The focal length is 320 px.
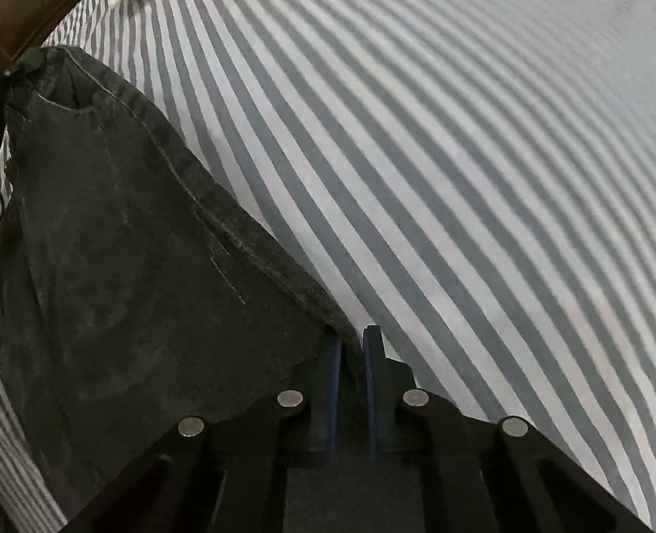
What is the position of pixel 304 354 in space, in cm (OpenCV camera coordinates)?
(-1.1, 3.9, 14.1)

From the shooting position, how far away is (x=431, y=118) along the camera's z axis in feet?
0.514

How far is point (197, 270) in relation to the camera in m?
0.159

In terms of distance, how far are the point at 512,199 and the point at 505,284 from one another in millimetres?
44

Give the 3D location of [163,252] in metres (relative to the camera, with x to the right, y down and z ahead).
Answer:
(-0.091, -0.007, 0.163)

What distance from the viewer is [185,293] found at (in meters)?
0.157

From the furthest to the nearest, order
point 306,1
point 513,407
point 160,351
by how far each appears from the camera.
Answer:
point 306,1 → point 160,351 → point 513,407

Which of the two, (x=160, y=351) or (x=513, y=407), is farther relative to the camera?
(x=160, y=351)

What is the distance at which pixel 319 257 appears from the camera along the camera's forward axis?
155 millimetres

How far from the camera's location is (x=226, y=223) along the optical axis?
5.91 inches

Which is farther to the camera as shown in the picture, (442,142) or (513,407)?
(442,142)

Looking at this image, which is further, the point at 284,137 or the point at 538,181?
the point at 284,137

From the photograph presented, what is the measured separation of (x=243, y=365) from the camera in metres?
0.144

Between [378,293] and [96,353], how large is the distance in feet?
0.531

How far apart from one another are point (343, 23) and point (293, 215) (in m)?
0.149

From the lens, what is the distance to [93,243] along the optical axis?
0.535 feet

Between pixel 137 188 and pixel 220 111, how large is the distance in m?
0.072

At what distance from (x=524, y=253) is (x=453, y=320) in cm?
4.9

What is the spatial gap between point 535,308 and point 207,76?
25.3 cm

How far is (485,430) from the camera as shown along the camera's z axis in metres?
0.068

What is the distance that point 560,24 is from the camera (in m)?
0.152

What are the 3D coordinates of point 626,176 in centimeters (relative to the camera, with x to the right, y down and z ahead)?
(17.9, -5.2, 12.7)

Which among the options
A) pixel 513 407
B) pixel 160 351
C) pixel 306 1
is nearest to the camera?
pixel 513 407
